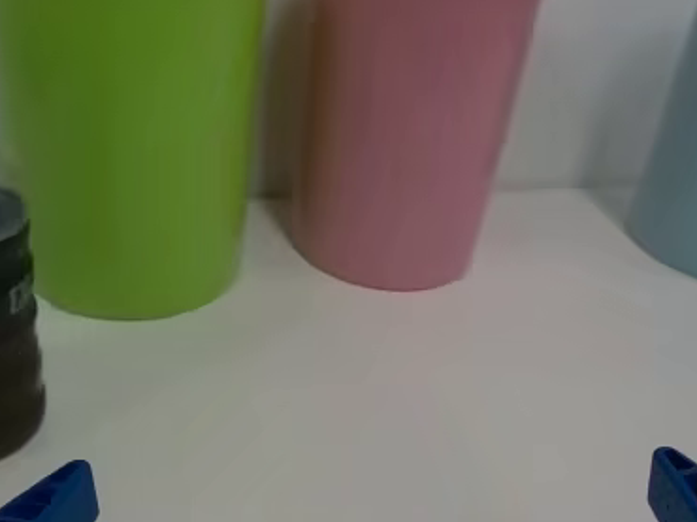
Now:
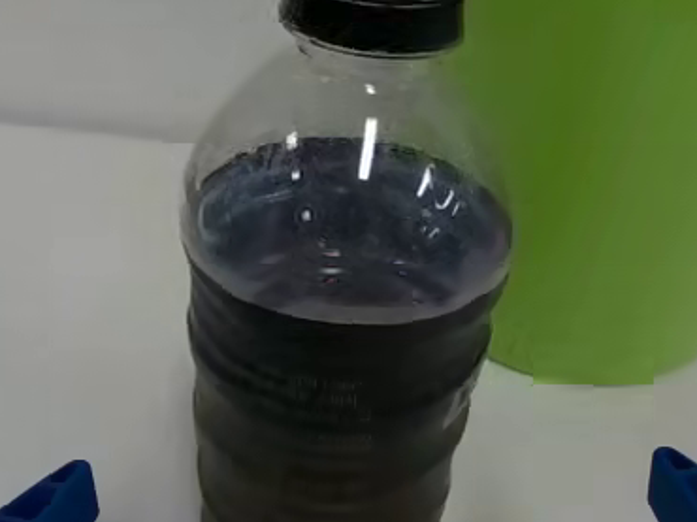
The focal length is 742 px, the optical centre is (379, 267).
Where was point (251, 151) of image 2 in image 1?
out of view
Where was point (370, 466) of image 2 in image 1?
out of view
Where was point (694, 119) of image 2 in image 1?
[156, 155]
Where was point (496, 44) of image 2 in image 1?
[39, 125]
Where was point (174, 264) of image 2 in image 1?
out of view
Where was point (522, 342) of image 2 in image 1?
[104, 302]
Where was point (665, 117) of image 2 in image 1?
[141, 155]
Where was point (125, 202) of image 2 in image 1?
out of view
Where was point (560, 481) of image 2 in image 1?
[131, 373]
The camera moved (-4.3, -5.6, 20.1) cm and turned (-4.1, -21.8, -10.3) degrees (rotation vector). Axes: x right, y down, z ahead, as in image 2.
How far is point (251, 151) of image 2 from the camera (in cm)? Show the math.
Match in image 1: out of view, so can't triangulate
Depth by eye: about 13.2 cm
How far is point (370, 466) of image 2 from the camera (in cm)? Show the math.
Match in image 1: out of view, so can't triangulate
Depth by eye: about 15.2 cm
